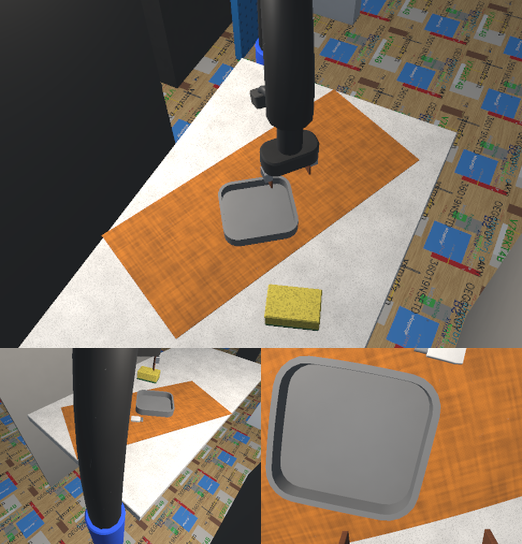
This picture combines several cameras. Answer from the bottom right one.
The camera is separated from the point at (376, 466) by 24.9 cm.
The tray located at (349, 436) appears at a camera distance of 24.2 cm.
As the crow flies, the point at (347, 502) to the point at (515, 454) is 17.1 cm.
